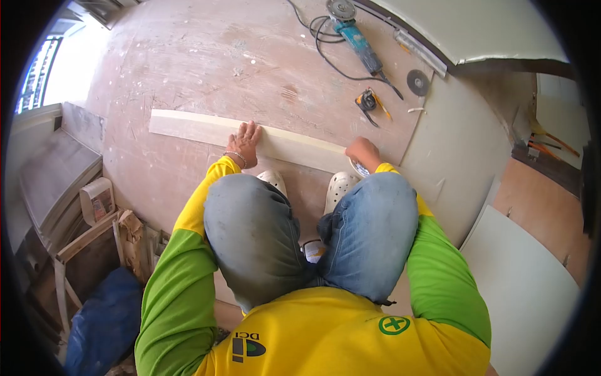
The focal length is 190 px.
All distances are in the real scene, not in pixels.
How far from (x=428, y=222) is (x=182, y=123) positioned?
0.721m

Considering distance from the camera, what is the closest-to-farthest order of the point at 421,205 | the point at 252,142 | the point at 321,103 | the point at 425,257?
the point at 425,257, the point at 421,205, the point at 252,142, the point at 321,103

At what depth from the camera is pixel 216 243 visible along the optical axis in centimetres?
24.3

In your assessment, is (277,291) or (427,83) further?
(427,83)

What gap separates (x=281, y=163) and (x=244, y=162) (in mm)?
195

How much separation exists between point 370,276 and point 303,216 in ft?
1.421

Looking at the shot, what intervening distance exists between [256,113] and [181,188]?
377mm

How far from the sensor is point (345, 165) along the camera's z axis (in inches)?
24.96

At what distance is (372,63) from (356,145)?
278 millimetres

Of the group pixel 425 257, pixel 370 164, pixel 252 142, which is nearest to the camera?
pixel 425 257

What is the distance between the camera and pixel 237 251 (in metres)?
0.240

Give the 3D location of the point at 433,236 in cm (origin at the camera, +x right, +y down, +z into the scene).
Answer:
(22.4, 7.9, 26.8)

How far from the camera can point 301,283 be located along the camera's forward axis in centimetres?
34.5

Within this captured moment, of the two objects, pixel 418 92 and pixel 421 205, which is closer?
pixel 421 205

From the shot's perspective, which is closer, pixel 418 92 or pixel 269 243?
pixel 269 243

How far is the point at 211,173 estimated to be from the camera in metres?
0.378

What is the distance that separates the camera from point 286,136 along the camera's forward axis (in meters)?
0.566

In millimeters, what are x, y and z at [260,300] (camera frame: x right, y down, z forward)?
(-74, 199, 301)

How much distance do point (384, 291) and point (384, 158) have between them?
48.1 centimetres

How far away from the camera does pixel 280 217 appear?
0.275m

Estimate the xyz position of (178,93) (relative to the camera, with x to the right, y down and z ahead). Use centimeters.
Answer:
(-42.8, -33.3, 51.2)

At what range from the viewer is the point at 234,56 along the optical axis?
489mm

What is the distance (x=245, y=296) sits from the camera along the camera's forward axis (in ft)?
0.982
